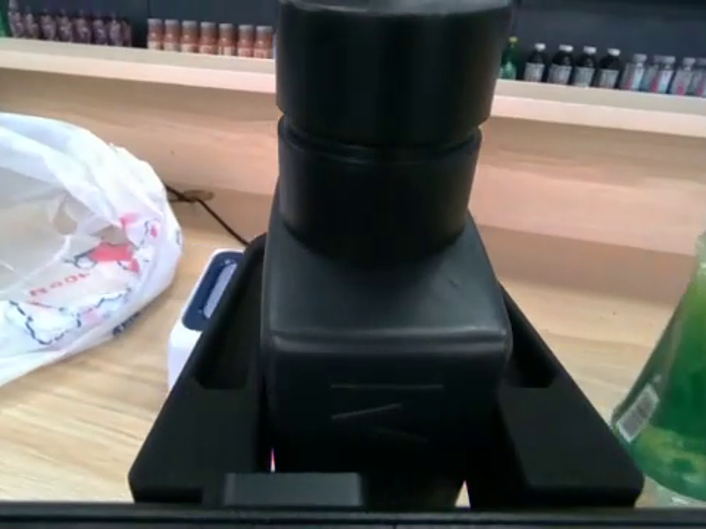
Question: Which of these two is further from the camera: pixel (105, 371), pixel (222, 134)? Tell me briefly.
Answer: Pixel (222, 134).

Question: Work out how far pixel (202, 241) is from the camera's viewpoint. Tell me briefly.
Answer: Somewhere near 53.9 cm.

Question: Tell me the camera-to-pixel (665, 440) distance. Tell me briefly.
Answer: Looks like 27.9 cm.

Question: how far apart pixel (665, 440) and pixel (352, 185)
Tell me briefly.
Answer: Looks like 29.3 cm.

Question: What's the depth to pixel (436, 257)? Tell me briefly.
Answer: The depth is 8.1 cm.

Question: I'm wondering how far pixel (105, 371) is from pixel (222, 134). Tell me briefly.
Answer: Around 39.8 cm.

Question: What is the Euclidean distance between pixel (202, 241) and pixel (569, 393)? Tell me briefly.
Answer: Looks like 50.5 cm.

